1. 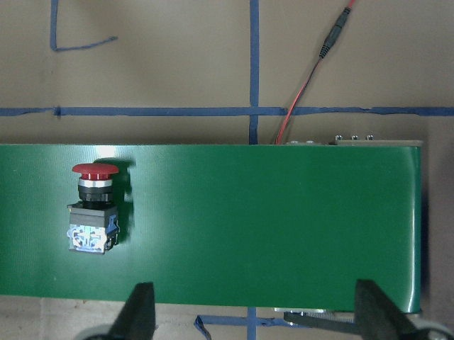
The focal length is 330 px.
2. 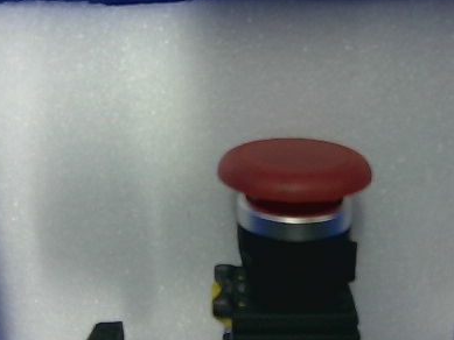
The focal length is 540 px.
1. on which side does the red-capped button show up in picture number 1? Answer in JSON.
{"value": "left"}
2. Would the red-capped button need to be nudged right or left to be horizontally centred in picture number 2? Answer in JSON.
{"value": "left"}
